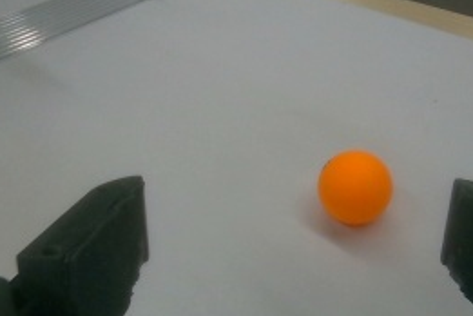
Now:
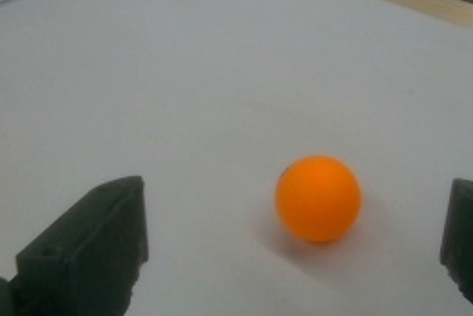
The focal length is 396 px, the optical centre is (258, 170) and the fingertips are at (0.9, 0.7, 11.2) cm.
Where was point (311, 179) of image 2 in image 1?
[349, 170]
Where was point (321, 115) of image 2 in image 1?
[354, 121]
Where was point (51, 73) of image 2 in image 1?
[115, 87]
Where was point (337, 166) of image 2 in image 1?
[373, 159]
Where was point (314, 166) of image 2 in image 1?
[352, 159]
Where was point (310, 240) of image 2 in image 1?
[348, 223]
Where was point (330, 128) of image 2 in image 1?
[363, 132]
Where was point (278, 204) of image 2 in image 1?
[320, 191]
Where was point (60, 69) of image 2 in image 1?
[123, 84]
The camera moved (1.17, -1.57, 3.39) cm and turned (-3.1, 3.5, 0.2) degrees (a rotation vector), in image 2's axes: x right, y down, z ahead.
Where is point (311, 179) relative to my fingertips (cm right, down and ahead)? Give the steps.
In image 1: (349, 170)
Lens distortion: small
Corrected for the turn = (349, 170) rotated by (3.1, -3.5, -0.2) degrees = (324, 148)
Shift in y = 148 − 179 = -31 px
Pixels from centre = 148 − 170 = -22 px
Depth = (focal length × move down − pixels from centre × move ahead) / shift = (396 × (-1.57) − (-22) × 3.39) / (-31) = (-621.72 − (-74.58)) / (-31) = -547.14 / (-31) = 17.6 cm
Right of the camera = (x − centre x) × depth / focal length = (311 − 258) × 17.6 / 396 = 2.4 cm
Down from the camera = (y − centre y) × depth / focal length = (179 − 170) × 17.6 / 396 = 0.4 cm
From the fingertips = (right, down, depth) − fingertips = (2.4, 0.4, 17.6) − (0.9, 0.7, 11.2) = (1.5, -0.3, 6.4) cm
Between the fingers? no
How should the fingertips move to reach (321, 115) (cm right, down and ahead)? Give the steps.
In image 1: (354, 121)
Lens distortion: small
Corrected for the turn = (354, 121) rotated by (3.1, -3.5, -0.2) degrees = (329, 100)
Shift in y = 100 − 115 = -15 px
Pixels from centre = 100 − 170 = -70 px
Depth = (focal length × move down − pixels from centre × move ahead) / shift = (396 × (-1.57) − (-70) × 3.39) / (-15) = (-621.72 − (-237.3)) / (-15) = -384.42 / (-15) = 25.6 cm
Right of the camera = (x − centre x) × depth / focal length = (321 − 258) × 25.6 / 396 = 4.1 cm
Down from the camera = (y − centre y) × depth / focal length = (115 − 170) × 25.6 / 396 = -3.6 cm
From the fingertips = (right, down, depth) − fingertips = (4.1, -3.6, 25.6) − (0.9, 0.7, 11.2) = (3.2, -4.3, 14.4) cm
Between the fingers? no
